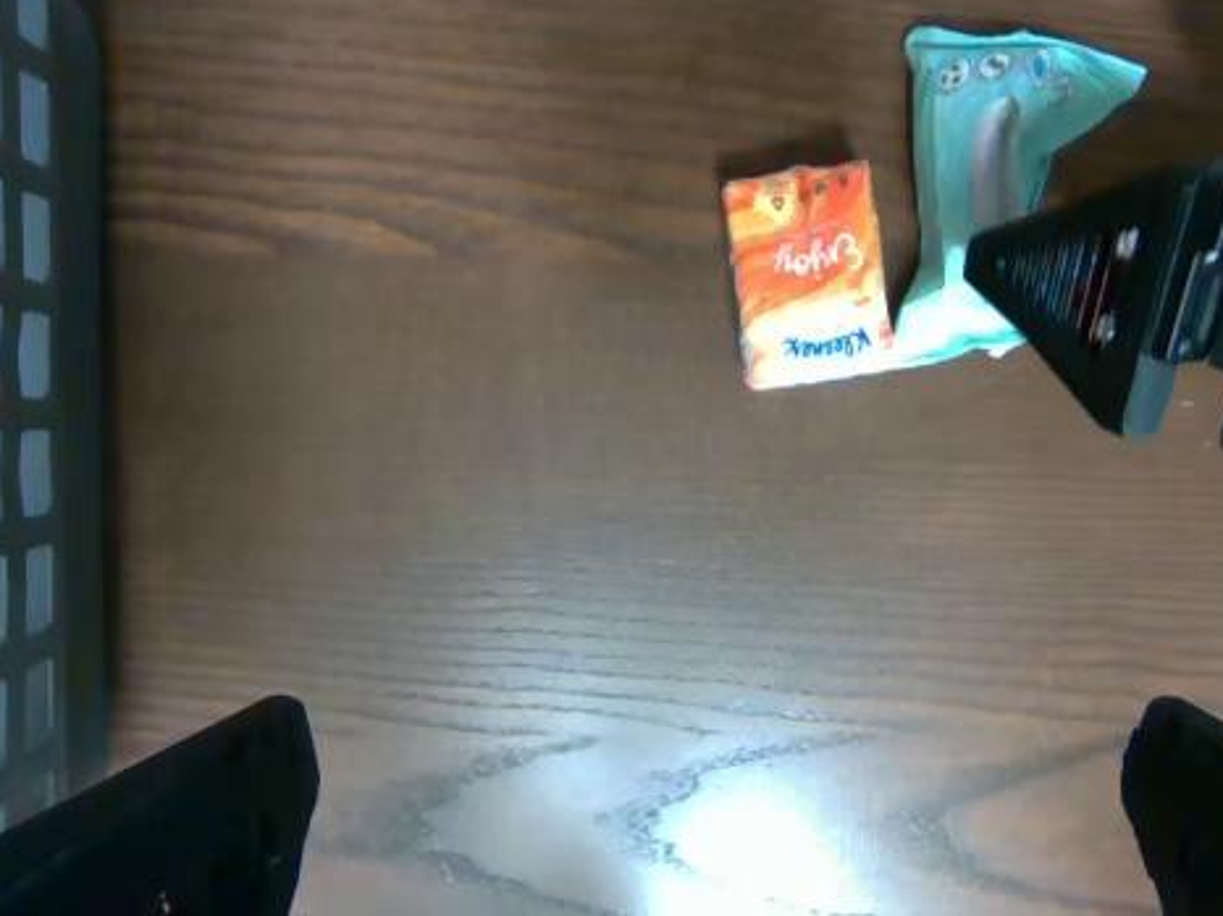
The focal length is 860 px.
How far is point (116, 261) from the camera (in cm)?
31.2
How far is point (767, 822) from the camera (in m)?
0.329
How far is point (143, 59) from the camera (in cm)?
31.1
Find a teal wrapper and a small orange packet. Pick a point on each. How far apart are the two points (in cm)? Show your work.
Teal wrapper: pixel (1016, 90), depth ≈ 28.4 cm
Small orange packet: pixel (801, 211), depth ≈ 29.5 cm
Offset in the image plane ≈ 8.1 cm
Depth offset = 29.5 - 28.4 = 1.1 cm
Distance = sqrt(offset in the image plane^2 + depth offset^2) = sqrt(8.1^2 + 1.1^2) = 8.2 cm
